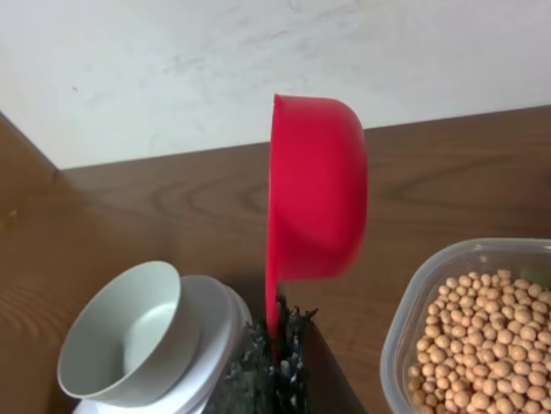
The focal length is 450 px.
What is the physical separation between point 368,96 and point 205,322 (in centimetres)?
29.3

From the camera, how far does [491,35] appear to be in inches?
14.96

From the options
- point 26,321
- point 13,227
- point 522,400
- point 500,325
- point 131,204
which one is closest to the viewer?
point 522,400

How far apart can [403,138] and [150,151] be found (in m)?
0.486

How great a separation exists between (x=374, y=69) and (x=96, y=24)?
394 mm

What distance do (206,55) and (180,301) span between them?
0.341 m

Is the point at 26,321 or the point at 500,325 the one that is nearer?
the point at 500,325

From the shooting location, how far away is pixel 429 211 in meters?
0.387

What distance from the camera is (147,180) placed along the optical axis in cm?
74.3

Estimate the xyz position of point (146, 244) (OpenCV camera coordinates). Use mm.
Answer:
(-174, 50, 596)

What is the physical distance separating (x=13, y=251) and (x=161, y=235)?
0.428 metres

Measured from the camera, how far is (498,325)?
0.227m

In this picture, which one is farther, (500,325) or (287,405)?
(500,325)

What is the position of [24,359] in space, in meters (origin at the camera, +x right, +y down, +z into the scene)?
(-0.313, 0.190, 0.546)

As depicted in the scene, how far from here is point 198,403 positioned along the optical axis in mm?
330

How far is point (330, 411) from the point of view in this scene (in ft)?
0.218

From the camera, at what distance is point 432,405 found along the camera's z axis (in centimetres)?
21.8

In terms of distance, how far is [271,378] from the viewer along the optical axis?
0.075 meters

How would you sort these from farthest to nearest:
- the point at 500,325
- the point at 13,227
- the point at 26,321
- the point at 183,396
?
the point at 13,227
the point at 26,321
the point at 183,396
the point at 500,325

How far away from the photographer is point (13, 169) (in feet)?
3.305

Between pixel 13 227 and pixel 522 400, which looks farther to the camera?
pixel 13 227

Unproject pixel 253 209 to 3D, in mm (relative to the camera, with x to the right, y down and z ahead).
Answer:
(-26, 3, 524)

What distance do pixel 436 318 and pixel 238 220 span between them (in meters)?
0.310
